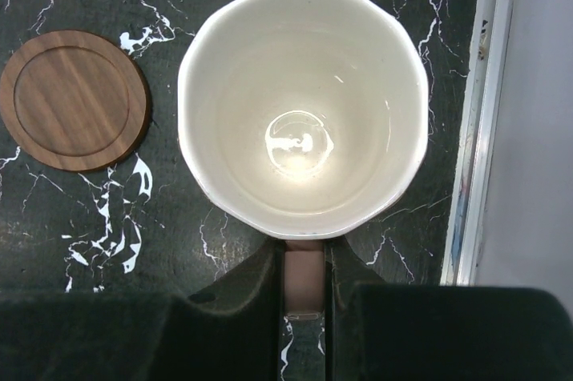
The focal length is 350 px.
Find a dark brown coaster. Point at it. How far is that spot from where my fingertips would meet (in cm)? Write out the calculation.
Where the fingertips would meet: at (306, 233), depth: about 14.9 cm
Dark brown coaster: at (73, 89), depth: about 21.9 cm
Forward = object depth - fingertip depth = 21.9 - 14.9 = 7.0 cm
Right of the fingertips: about -15.3 cm
Down from the fingertips: about -8.3 cm
Total distance = sqrt(forward^2 + right^2 + down^2) = sqrt(7.0^2 + (-15.3)^2 + (-8.3)^2) = 18.8 cm
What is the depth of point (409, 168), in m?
0.108
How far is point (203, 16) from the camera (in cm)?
22.8
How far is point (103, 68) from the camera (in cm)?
22.0
